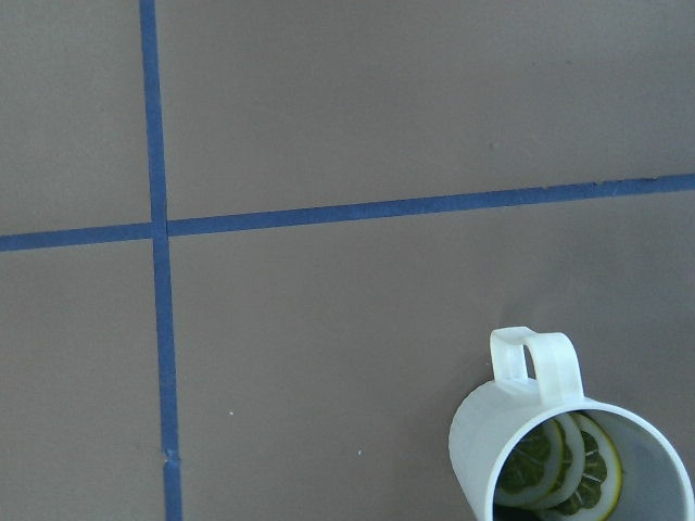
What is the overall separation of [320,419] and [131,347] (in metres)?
0.121

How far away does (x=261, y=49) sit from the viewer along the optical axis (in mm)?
315

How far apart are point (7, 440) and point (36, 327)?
0.069m

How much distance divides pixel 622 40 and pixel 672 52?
32 mm

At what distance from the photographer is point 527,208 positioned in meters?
0.305

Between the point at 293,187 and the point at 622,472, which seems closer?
the point at 622,472

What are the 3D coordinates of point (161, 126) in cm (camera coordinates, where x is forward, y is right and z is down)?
(31.2, -11.6, -8.5)

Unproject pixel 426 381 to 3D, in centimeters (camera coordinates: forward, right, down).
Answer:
(29.8, 4.6, 7.0)

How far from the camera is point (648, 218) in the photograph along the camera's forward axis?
11.94 inches

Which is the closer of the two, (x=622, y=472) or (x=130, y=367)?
(x=622, y=472)

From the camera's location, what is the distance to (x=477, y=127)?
0.309m

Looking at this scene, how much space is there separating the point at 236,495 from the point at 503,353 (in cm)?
17.5

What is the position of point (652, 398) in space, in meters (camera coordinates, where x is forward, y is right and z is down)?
(0.295, 0.178, 0.080)

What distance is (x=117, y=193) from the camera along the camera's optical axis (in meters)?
0.309

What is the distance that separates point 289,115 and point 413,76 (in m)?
0.080

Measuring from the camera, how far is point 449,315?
0.301 meters

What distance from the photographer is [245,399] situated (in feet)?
0.981

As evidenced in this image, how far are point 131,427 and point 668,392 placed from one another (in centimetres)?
31.7

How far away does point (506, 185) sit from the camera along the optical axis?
1.005ft

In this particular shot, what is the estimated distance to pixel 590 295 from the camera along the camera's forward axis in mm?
300
